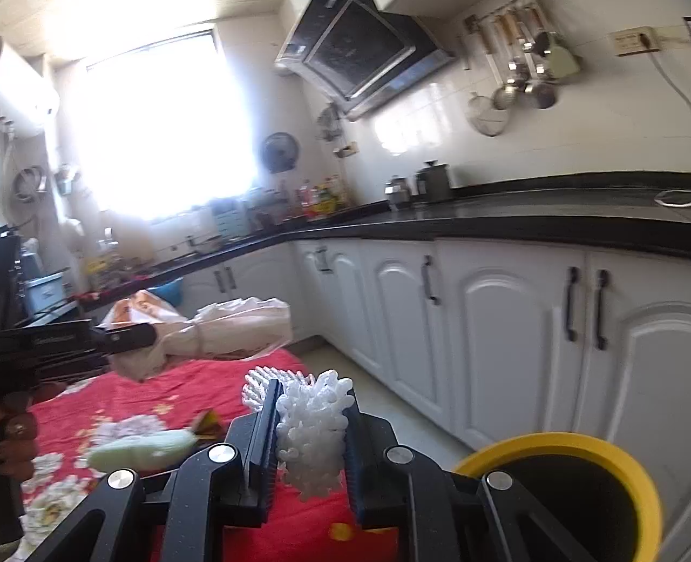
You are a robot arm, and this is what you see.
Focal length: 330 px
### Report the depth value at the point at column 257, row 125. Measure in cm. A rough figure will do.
I'd say 223 cm.

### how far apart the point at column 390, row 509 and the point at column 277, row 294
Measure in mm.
About 1846 mm, straight-line.

